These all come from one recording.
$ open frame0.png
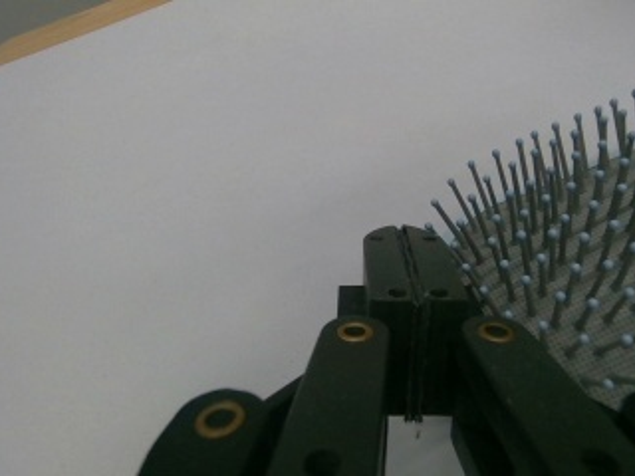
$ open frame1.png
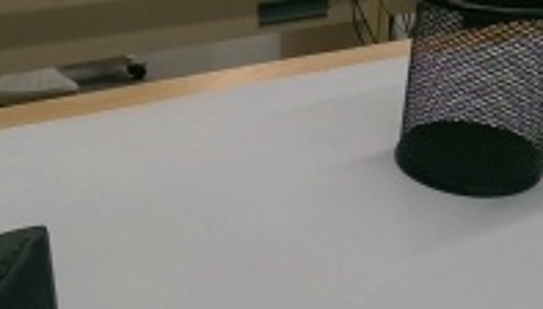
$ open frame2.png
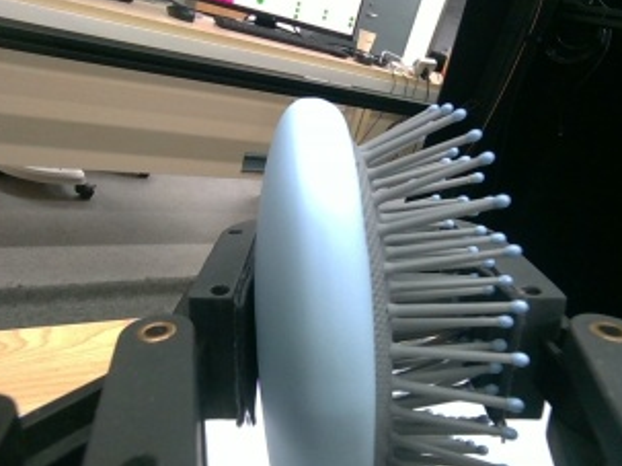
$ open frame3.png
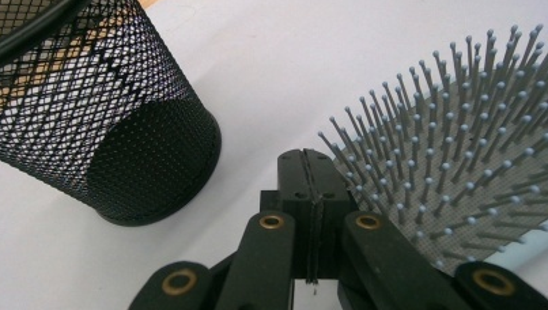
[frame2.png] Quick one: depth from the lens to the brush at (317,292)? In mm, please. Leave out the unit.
68
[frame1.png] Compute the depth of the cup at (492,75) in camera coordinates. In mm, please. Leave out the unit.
287
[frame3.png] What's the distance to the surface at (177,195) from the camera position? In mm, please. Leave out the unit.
143
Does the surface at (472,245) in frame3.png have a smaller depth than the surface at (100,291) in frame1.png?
yes
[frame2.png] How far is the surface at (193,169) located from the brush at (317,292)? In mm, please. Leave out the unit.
1332
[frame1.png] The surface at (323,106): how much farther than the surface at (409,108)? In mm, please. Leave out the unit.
93
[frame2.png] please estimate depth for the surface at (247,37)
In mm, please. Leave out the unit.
1271
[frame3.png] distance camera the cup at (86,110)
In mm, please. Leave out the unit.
95
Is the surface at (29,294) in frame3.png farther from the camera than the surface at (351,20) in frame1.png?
no
